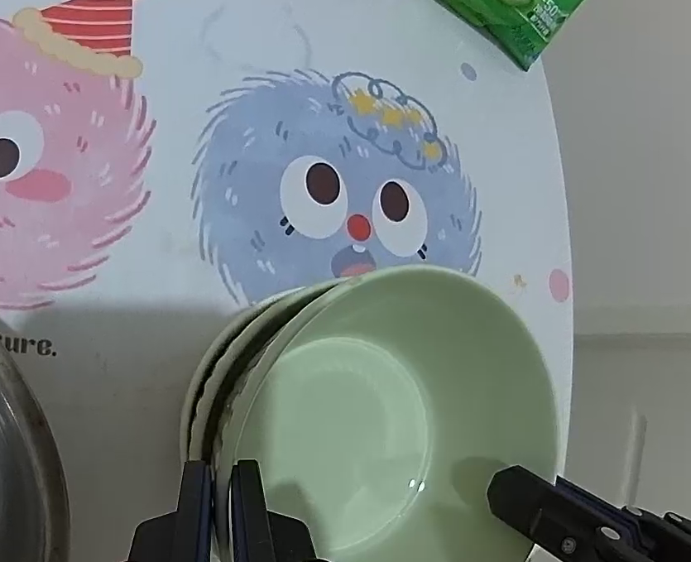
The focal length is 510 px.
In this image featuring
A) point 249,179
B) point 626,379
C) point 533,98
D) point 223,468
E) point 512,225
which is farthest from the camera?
point 626,379

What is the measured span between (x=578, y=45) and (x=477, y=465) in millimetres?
1294

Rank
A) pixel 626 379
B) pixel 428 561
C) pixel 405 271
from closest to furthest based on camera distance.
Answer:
pixel 405 271
pixel 428 561
pixel 626 379

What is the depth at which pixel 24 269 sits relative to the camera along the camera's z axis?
0.189 meters

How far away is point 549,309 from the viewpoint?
0.354 m

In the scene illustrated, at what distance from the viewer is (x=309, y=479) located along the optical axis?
6.66 inches

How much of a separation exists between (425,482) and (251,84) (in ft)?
0.691

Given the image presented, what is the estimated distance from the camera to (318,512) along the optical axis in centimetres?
17.0

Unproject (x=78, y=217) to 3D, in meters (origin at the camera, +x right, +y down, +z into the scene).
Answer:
(-0.117, -0.031, 0.204)

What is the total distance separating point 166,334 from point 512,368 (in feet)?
0.483

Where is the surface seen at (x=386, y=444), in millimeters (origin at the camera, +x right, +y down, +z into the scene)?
(17, 60, 185)

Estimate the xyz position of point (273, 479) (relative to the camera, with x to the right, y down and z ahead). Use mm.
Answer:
(-23, 68, 163)

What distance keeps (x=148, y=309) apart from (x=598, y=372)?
1.289 meters

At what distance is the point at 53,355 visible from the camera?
19.1 cm

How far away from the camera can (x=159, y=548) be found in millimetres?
79

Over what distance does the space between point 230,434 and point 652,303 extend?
1112 mm

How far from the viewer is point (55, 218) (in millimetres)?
198

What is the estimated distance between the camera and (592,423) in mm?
1224

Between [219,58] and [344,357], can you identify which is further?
[219,58]

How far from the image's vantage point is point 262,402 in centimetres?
16.4

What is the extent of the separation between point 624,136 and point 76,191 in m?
1.180

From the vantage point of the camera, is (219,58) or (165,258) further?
(219,58)
